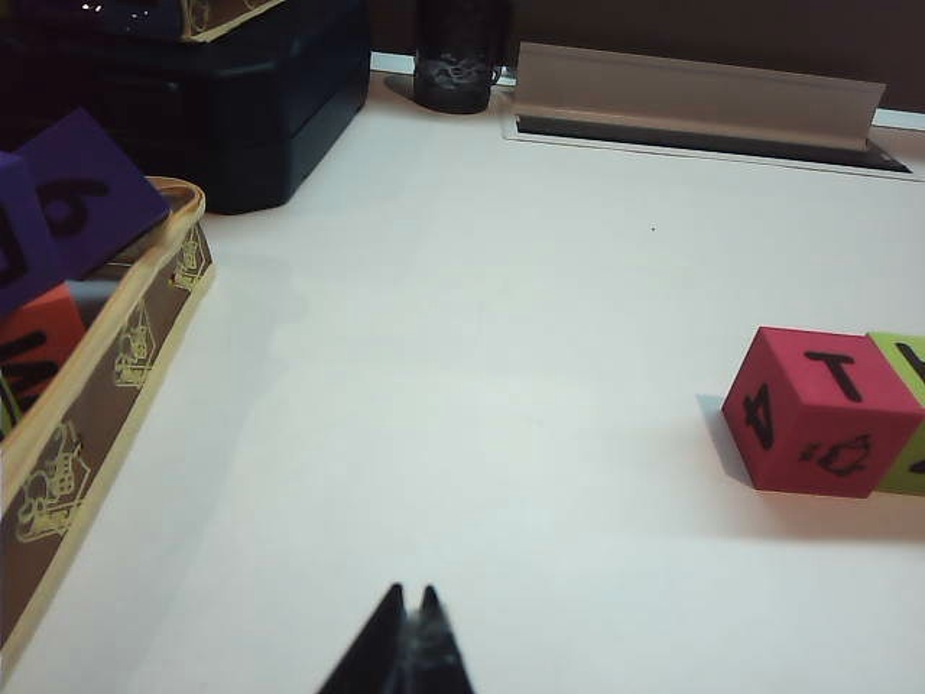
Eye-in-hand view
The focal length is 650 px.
[request] how far is the hand from the red block at (820,415) at the finger tips
[reply] roughly 21.4 cm
[request] how far is the hand from the purple block at (97,201) at the finger tips
[reply] roughly 25.1 cm
[request] how far is the hand from the green block at (904,350) at the finger tips
[reply] roughly 27.7 cm
